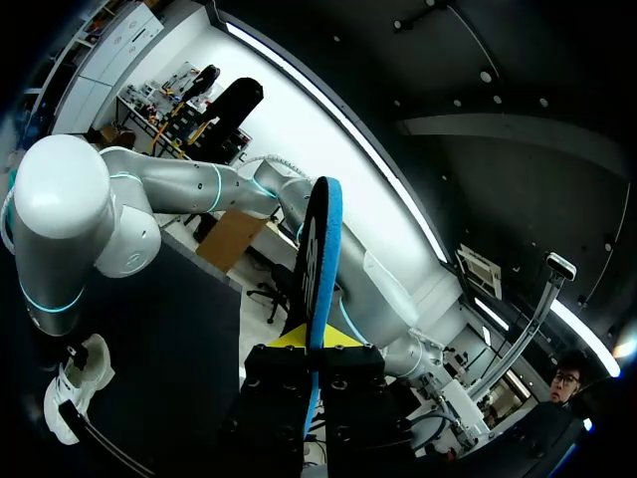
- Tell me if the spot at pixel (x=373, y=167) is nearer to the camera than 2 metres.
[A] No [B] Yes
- A
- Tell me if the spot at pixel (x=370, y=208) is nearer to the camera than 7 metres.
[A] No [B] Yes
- B
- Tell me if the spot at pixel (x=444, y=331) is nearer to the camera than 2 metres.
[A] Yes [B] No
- B
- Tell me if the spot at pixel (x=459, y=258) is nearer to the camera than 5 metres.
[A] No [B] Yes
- B
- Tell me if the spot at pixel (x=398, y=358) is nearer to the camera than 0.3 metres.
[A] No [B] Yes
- A
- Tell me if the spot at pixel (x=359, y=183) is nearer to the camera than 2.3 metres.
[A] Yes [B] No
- B
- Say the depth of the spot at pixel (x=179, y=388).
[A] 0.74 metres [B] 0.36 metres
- B
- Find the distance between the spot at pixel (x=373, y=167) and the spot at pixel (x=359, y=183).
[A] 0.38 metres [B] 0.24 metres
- A
